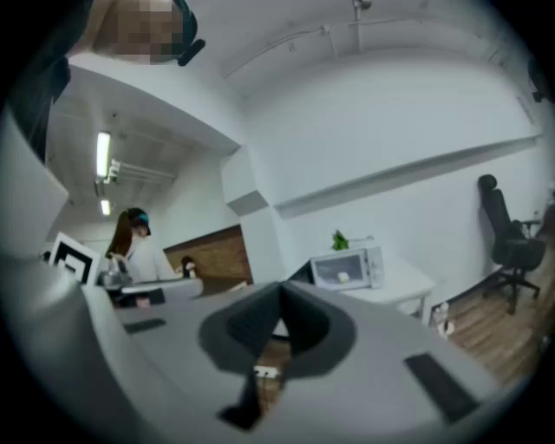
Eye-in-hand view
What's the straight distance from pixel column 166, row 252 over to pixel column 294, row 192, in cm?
Roughly 391.3 centimeters in a straight line.
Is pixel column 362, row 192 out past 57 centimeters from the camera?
yep
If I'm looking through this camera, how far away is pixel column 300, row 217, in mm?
Estimated at 1279 millimeters.
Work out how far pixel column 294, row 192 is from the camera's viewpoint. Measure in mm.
Approximately 1138 millimeters.
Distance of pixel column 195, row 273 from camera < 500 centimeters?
yep
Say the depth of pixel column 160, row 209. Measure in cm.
Estimated at 280.5 centimeters.
